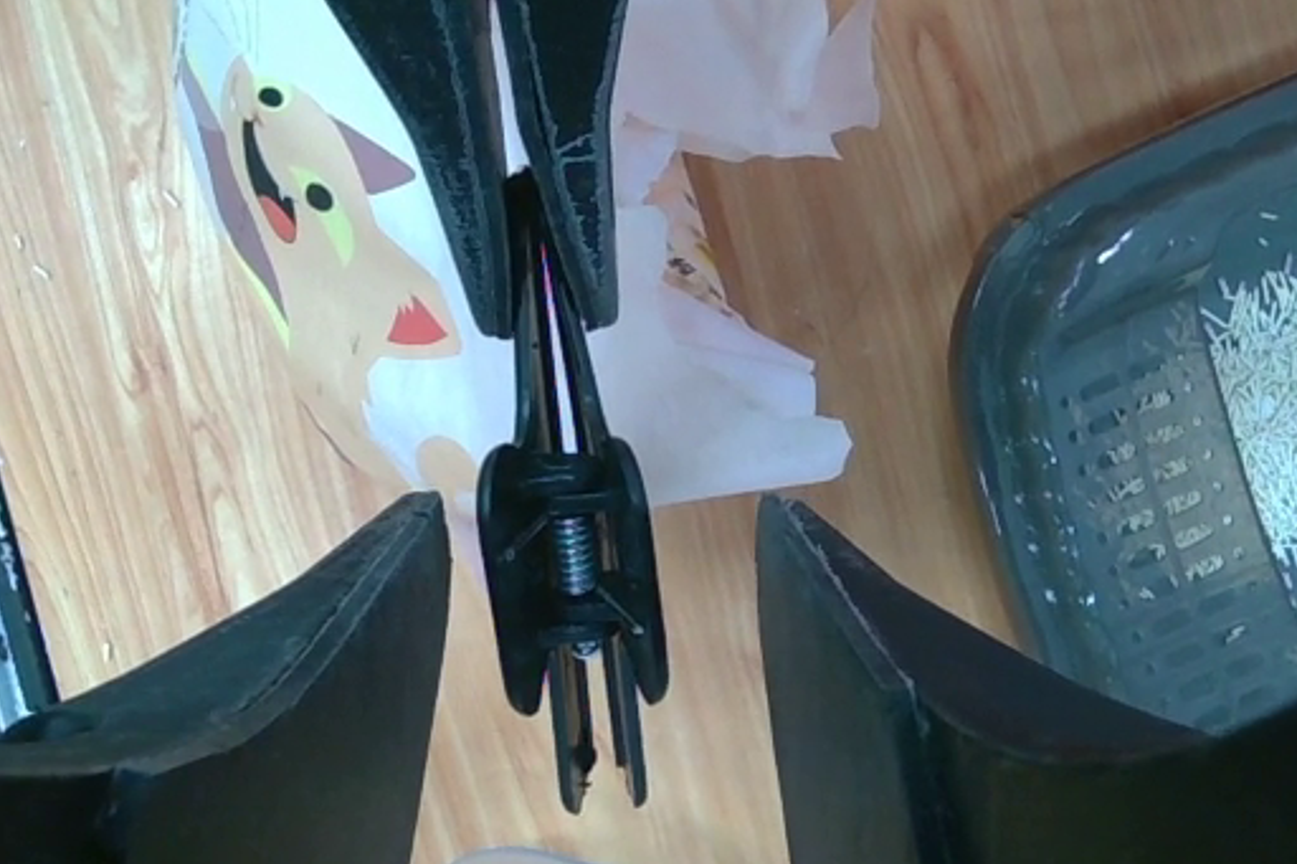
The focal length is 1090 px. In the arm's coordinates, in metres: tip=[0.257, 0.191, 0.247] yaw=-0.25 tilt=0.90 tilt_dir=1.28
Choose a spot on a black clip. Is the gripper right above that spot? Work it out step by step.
Black clip: at (563, 508)
Spot straight below the gripper: (558, 525)
Offset right in the image ≈ 0.001 m
Offset up in the image ≈ 0.003 m
Image right, in the arm's axes = (cos(yaw), sin(yaw)) = (cos(-0.25), sin(-0.25)) = (0.969, -0.247)
Image up, in the arm's axes = (-sin(yaw), cos(yaw)) = (0.247, 0.969)
Move = offset right × image right + offset up × image up = 0.001 × (0.969, -0.247) + 0.003 × (0.247, 0.969) = (0.002, 0.003) m
Goal = tip + move = (0.257, 0.191) + (0.002, 0.003) = (0.259, 0.194) m
Length of the move = √(0.002² + 0.003²) = 0.004 m
Lined up (within 0.02 m)? 0.004 < 0.02, so yes
